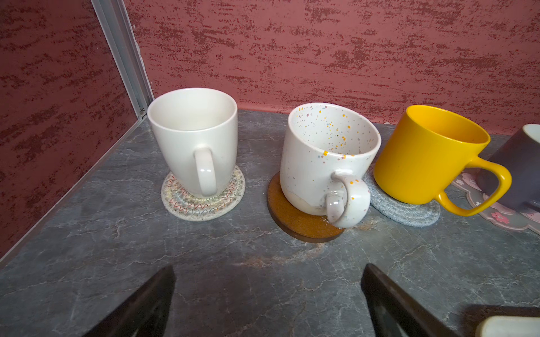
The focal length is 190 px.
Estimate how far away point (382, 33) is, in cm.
34.0
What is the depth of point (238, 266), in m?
0.191
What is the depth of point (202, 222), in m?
0.222
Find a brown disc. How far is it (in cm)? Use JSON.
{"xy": [308, 227], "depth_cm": 21.3}
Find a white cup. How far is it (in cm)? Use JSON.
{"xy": [332, 139], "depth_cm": 23.7}
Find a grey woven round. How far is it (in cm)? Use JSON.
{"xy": [417, 215], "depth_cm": 24.5}
